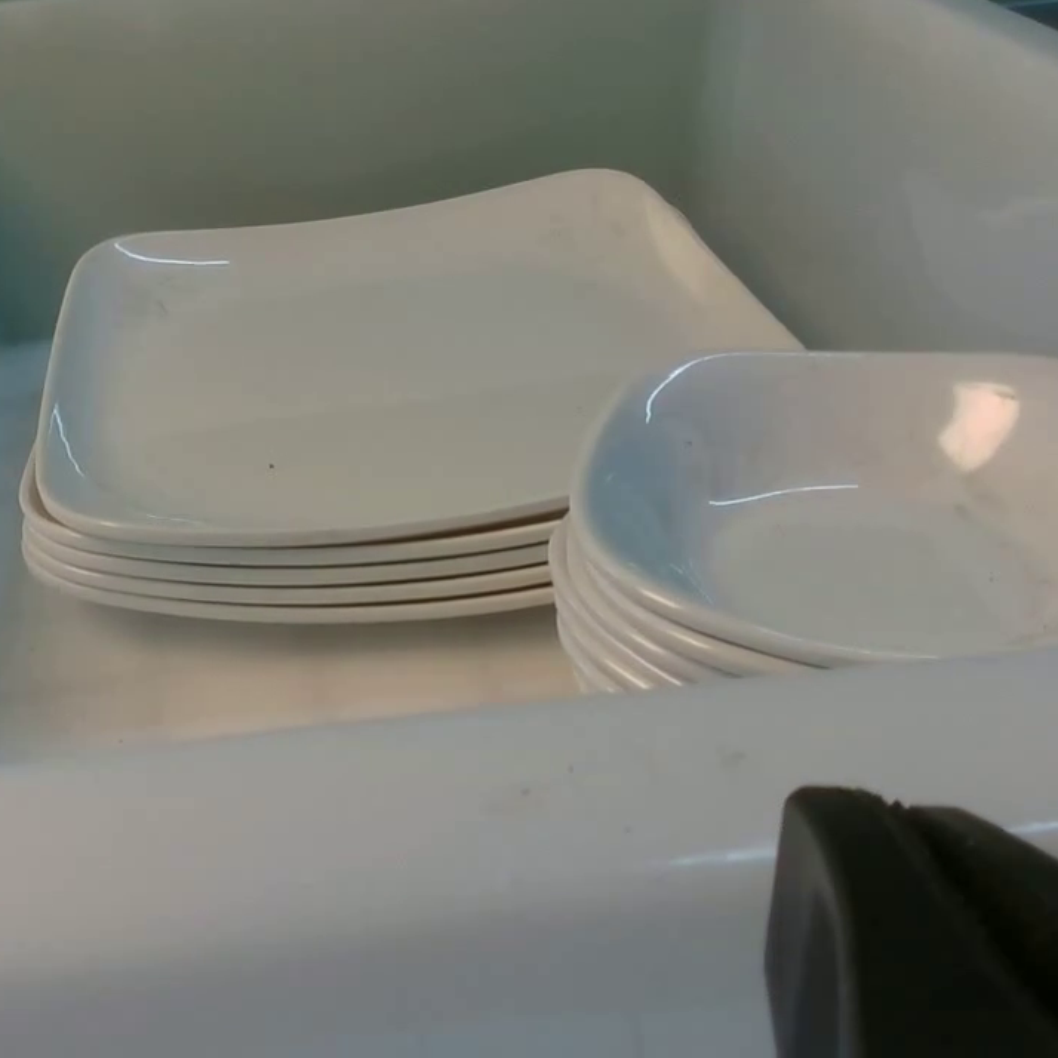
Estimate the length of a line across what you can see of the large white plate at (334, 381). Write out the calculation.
True size ≈ 23.3 cm
Edges: (40, 420), (769, 314)
Size in the image = √((769 − 40)² + (420 − 314)²) = 737 px
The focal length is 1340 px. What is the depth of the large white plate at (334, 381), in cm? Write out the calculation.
Depth = focal length × true size ÷ size in the image = 1340 × 23.3 ÷ 737 = 42.4 cm
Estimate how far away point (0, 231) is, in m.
0.558
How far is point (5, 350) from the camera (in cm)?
57.4
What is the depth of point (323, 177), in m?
0.563
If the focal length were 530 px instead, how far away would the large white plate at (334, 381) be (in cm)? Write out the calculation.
Depth = focal length × true size ÷ size in the image = 530 × 23.3 ÷ 737 = 16.8 cm
